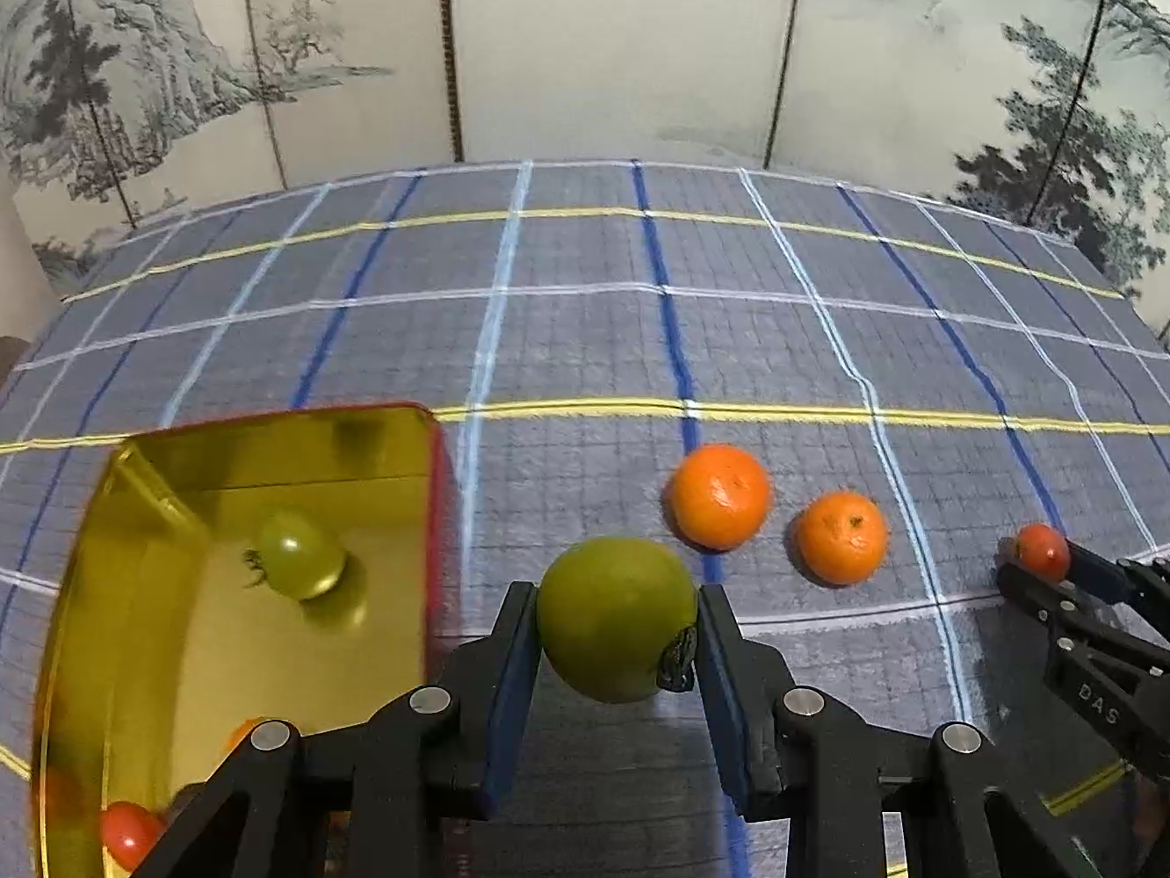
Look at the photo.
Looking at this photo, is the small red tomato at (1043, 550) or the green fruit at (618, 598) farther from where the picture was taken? the small red tomato
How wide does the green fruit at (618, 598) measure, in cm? 2.9 centimeters
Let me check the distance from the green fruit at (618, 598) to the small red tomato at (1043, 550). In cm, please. 21.8 centimeters
